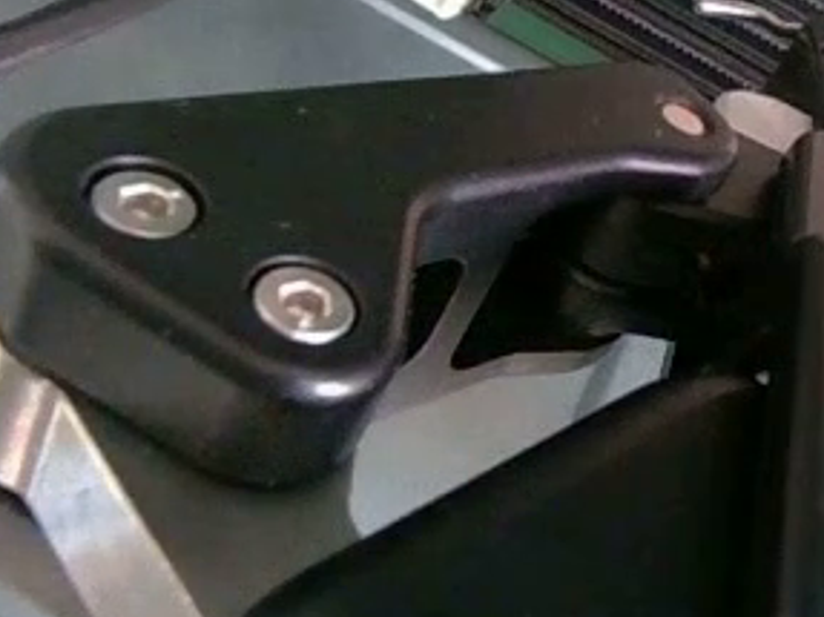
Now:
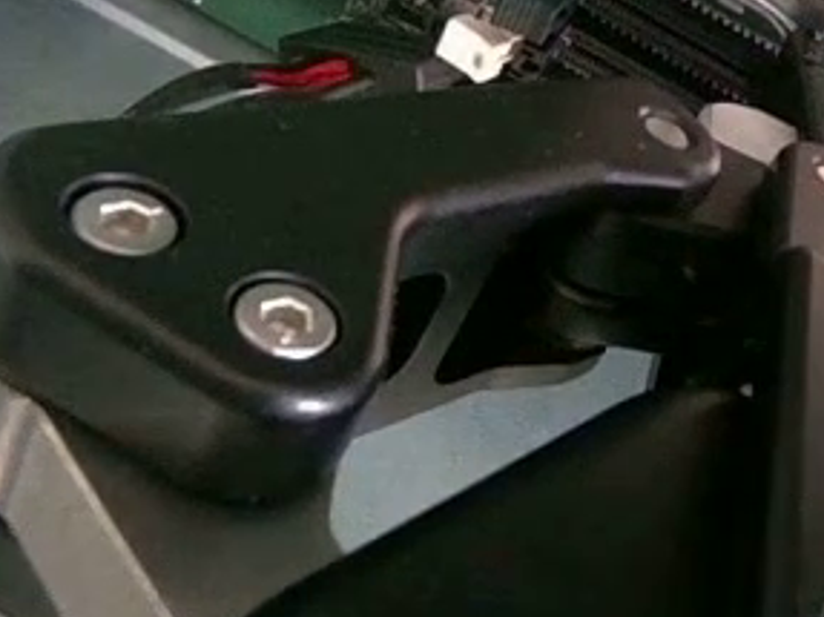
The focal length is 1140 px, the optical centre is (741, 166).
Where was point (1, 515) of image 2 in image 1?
on the gripper
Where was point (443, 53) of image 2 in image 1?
out of view
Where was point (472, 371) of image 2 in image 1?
on the gripper
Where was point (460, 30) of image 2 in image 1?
out of view
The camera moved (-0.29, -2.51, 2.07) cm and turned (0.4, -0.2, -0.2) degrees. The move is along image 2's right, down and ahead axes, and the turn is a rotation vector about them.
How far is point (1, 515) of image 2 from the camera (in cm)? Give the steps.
Same point in image 1: it moves with the camera, so can't triangulate
Depth by eye ≈ 7.5 cm
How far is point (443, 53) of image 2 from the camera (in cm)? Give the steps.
Same point in image 1: out of view, so can't triangulate
Depth by eye ≈ 15.1 cm
